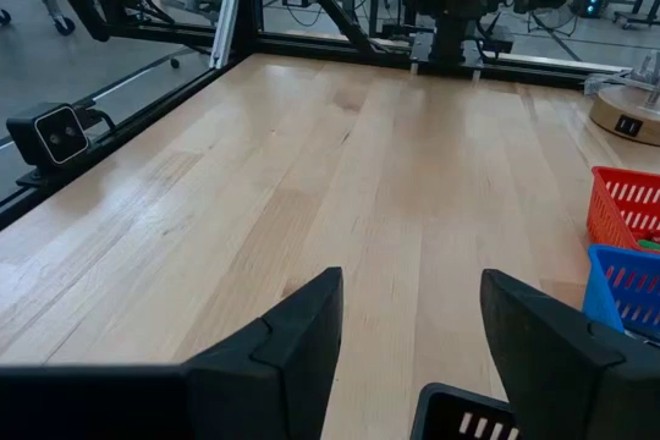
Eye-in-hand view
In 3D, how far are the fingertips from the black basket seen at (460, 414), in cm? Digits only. 9.4
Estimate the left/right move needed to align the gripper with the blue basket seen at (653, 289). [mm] 170 right
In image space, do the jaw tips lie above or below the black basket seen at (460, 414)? above
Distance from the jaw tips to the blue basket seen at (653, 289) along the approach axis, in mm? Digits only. 128
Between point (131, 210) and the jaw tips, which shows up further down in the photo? the jaw tips
